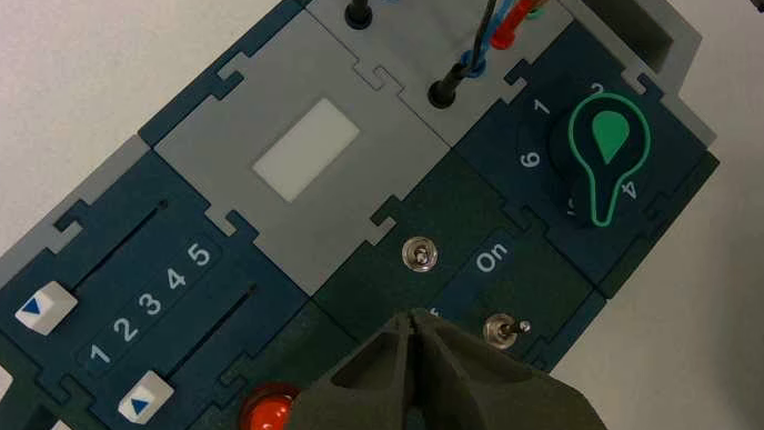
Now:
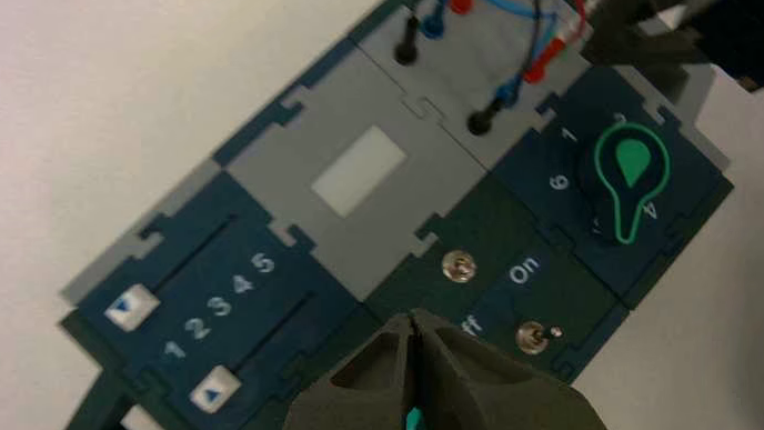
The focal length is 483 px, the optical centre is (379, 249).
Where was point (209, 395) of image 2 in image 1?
[136, 404]
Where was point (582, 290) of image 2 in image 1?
[555, 278]
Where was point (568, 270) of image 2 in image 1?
[540, 257]
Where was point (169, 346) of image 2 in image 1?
[93, 350]
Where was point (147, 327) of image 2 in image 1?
[64, 330]
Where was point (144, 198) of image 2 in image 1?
[79, 183]
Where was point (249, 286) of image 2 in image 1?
[182, 280]
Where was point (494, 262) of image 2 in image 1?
[459, 249]
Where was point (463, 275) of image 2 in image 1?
[424, 264]
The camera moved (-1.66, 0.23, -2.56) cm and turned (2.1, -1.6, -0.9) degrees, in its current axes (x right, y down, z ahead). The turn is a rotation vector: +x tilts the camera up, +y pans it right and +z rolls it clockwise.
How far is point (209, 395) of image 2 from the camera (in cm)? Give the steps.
Same point in image 1: (136, 404)
Lens distortion: small
With the camera's turn undone = (136, 404) rotated by (-2.1, 1.6, 0.9) degrees = (147, 418)
Shift in x = 147 − 209 = -62 px
Pixels from centre = 147 − 379 = -232 px
Depth = (focal length × move right − pixels from centre × move ahead) ÷ shift = (483 × (-1.66) − (-232) × (-2.56)) ÷ (-62) = (-801.78 − 593.92) ÷ (-62) = -1395.7 ÷ (-62) = 22.5 cm
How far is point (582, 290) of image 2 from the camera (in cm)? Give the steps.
Same point in image 1: (555, 278)
Lens distortion: small
With the camera's turn undone = (555, 278) rotated by (-2.1, 1.6, 0.9) degrees = (570, 299)
Shift in x = 570 − 582 = -12 px
Pixels from centre = 570 − 379 = 191 px
Depth = (focal length × move right − pixels from centre × move ahead) ÷ shift = (483 × (-1.66) − 191 × (-2.56)) ÷ (-12) = (-801.78 − (-488.96)) ÷ (-12) = -312.82 ÷ (-12) = 26.1 cm
